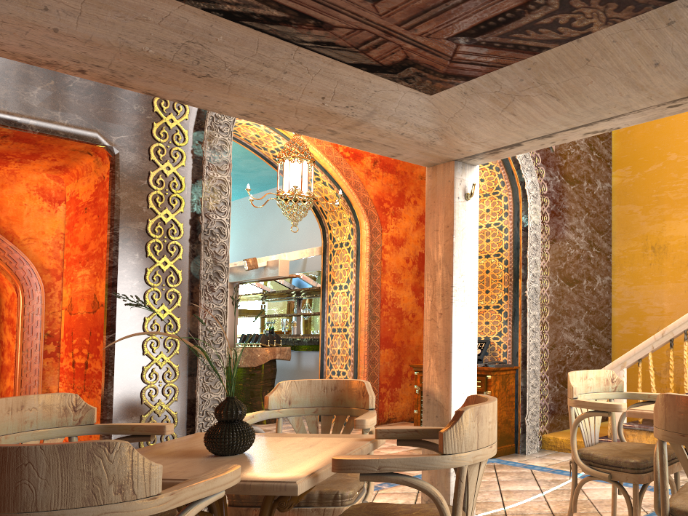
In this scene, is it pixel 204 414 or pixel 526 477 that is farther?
pixel 526 477

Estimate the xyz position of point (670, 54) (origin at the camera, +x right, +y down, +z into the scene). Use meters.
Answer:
(1.21, -0.78, 2.21)

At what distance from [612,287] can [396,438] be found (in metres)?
6.53

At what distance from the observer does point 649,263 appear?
7.83m

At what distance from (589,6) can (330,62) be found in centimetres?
109

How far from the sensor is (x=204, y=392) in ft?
16.0

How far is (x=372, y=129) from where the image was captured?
3211 millimetres

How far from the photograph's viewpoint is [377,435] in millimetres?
2852

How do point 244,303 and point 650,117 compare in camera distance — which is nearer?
point 650,117

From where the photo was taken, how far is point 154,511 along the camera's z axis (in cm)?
182

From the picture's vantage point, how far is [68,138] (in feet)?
15.3

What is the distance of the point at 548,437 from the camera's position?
707 centimetres

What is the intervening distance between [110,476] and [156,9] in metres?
1.53

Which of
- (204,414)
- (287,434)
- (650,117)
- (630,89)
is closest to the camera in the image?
(630,89)

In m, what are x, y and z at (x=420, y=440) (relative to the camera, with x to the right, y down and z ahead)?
(0.36, 0.84, 2.82)

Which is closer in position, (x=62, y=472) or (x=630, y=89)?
(x=62, y=472)

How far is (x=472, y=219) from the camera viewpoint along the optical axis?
3717 mm

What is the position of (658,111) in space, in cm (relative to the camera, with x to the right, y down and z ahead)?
(141, -69, 267)

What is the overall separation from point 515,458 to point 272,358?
186 inches

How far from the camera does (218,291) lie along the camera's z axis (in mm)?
5006

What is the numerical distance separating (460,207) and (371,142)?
658 millimetres

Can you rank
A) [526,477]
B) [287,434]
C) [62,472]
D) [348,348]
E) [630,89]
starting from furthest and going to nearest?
1. [348,348]
2. [526,477]
3. [287,434]
4. [630,89]
5. [62,472]

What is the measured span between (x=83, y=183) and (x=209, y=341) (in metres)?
1.55
